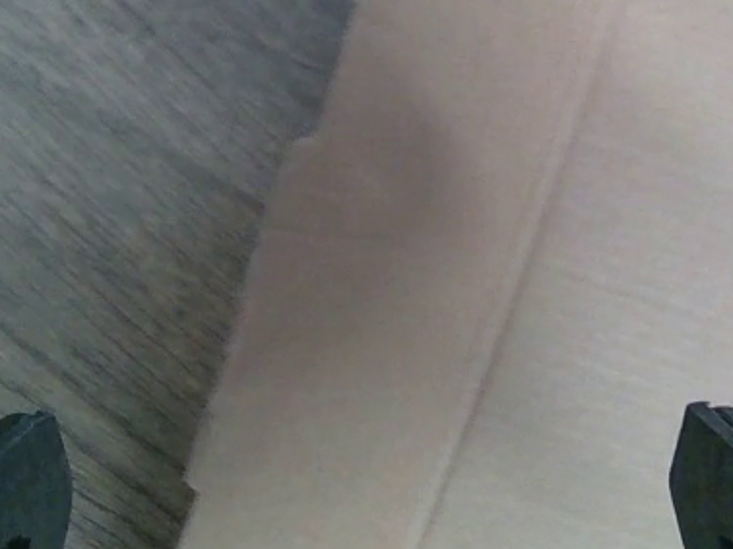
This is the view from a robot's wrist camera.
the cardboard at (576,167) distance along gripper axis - 67 millimetres.
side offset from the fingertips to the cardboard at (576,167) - 41 millimetres to the right.
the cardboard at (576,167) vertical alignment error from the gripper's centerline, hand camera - 10 millimetres up.
